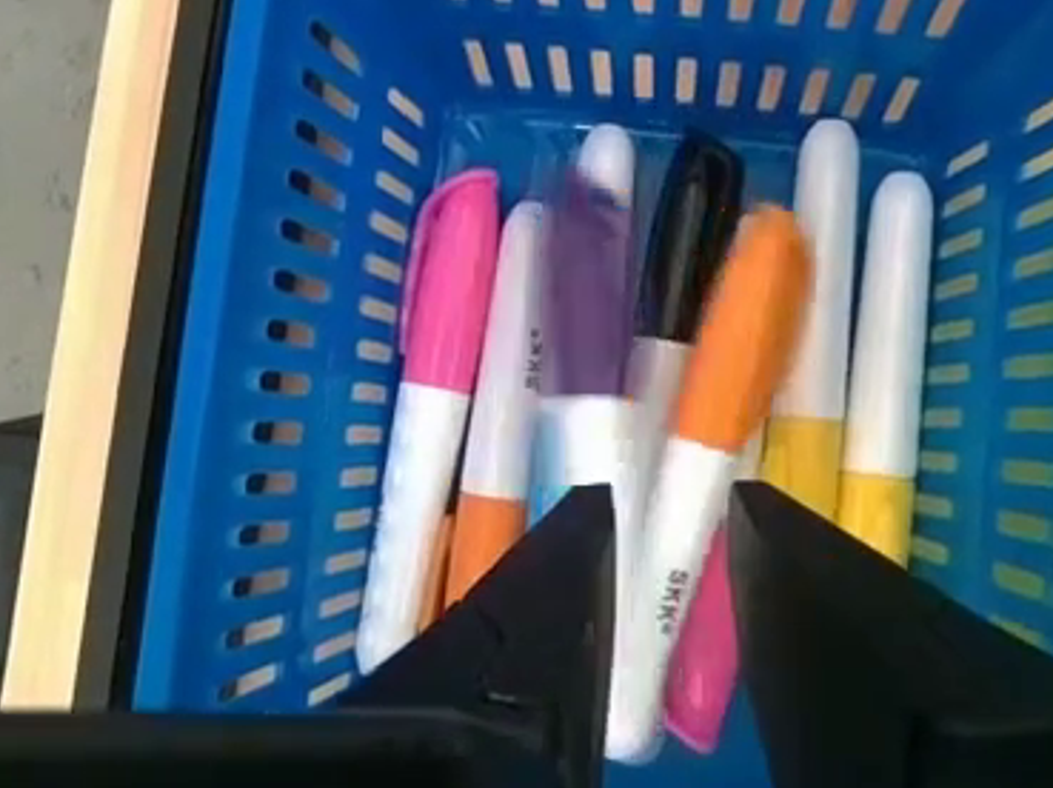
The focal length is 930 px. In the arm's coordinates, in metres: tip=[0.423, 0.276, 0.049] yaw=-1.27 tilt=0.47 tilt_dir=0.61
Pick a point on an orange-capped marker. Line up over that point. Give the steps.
Orange-capped marker: pixel (717, 403)
Going straight down, the gripper lands at: (694, 514)
Gap right in the image ≈ 0.004 m
Gap up in the image ≈ 0.017 m
Image right, in the arm's axes = (cos(yaw), sin(yaw)) = (cos(-1.27), sin(-1.27)) = (0.296, -0.955)
Image up, in the arm's axes = (-sin(yaw), cos(yaw)) = (0.955, 0.296)
Move = gap right × image right + gap up × image up = 0.004 × (0.296, -0.955) + 0.017 × (0.955, 0.296) = (0.017, 0.001) m
Goal = tip + move = (0.423, 0.276) + (0.017, 0.001) = (0.440, 0.277) m
Length of the move = √(0.017² + 0.001²) = 0.017 m
Lined up already (within 0.02 m)? 0.017 < 0.02, so yes
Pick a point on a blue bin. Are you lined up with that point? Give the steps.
Blue bin: pixel (360, 18)
Going straight down, the gripper lands at: (694, 514)
Gap right in the image ≈ -0.045 m
Gap up in the image ≈ 0.073 m
Image right, in the arm's axes = (cos(yaw), sin(yaw)) = (cos(-1.27), sin(-1.27)) = (0.296, -0.955)
Image up, in the arm's axes = (-sin(yaw), cos(yaw)) = (0.955, 0.296)
Move = gap right × image right + gap up × image up = -0.045 × (0.296, -0.955) + 0.073 × (0.955, 0.296) = (0.056, 0.065) m
Goal = tip + move = (0.423, 0.276) + (0.056, 0.065) = (0.479, 0.341) m
Length of the move = √(0.056² + 0.065²) = 0.086 m
Lined up (within 0.02 m)? 0.086 ≥ 0.02, so no
